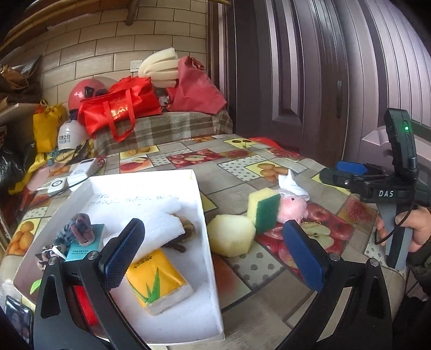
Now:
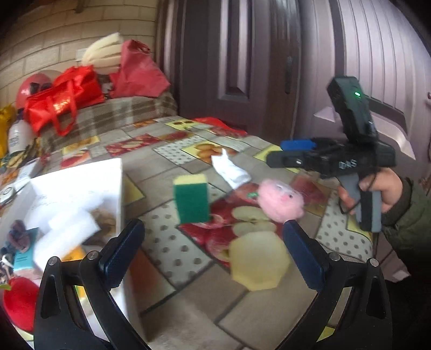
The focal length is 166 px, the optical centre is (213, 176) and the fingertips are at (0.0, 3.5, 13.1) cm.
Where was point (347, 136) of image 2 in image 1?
[394, 168]
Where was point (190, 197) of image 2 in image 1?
[266, 211]
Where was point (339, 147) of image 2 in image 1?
[384, 177]
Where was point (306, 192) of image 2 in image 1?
[357, 213]
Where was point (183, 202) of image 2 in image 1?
[260, 215]
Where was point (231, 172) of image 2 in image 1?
[293, 191]
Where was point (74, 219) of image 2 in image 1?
[156, 220]
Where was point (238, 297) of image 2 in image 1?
[303, 299]
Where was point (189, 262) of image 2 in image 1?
[263, 267]
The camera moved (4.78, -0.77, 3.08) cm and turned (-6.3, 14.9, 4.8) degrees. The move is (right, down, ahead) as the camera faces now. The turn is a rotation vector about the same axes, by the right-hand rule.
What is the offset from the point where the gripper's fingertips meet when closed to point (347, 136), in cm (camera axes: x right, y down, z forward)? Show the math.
Match in image 1: (394, 168)
Lens distortion: too large to triangulate
Depth ~ 16.4 cm
Right of the camera ~ 17.9 cm
Down from the camera ~ -5.4 cm
From the fingertips = (right, down, depth) - fingertips = (17.9, -5.4, 16.4) - (0.0, 3.5, 13.1) = (17.9, -8.9, 3.3) cm
Between the fingers? no
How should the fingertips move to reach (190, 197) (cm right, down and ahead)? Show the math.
Match in image 1: (266, 211)
Lens distortion: too large to triangulate
Depth ~ 19.5 cm
Right of the camera = (x - centre x) * depth / focal length = (190 - 213) * 19.5 / 166 = -2.7 cm
Down from the camera = (y - centre y) * depth / focal length = (197 - 176) * 19.5 / 166 = 2.5 cm
From the fingertips = (right, down, depth) - fingertips = (-2.7, 2.5, 19.5) - (0.0, 3.5, 13.1) = (-2.7, -1.0, 6.4) cm
Between the fingers? no
